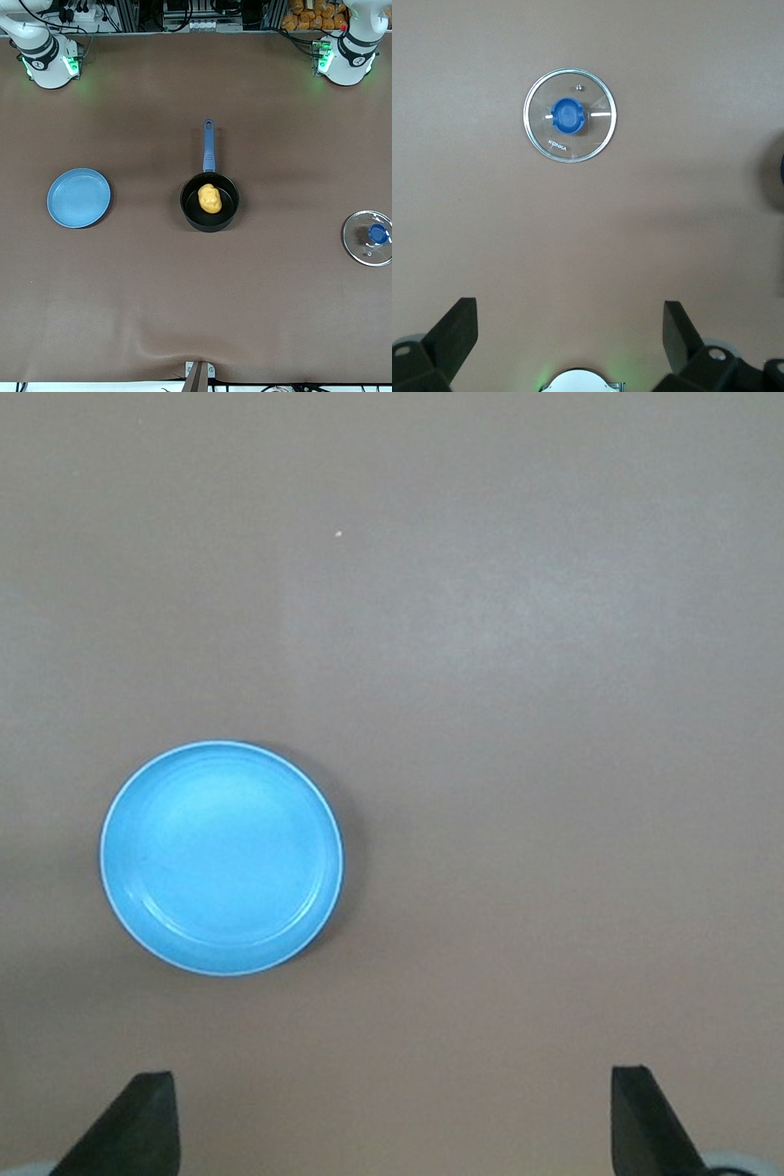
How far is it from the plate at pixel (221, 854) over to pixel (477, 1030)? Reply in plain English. The estimated distance from pixel (477, 1030) to the plate at pixel (221, 854) is 27.5cm.
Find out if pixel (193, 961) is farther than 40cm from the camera yes
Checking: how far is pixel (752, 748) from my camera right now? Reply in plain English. Pixel (752, 748) sits 62.2cm from the camera.
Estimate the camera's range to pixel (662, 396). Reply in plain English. Pixel (662, 396) has a depth from the camera of 59.1cm.
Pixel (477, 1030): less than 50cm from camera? no
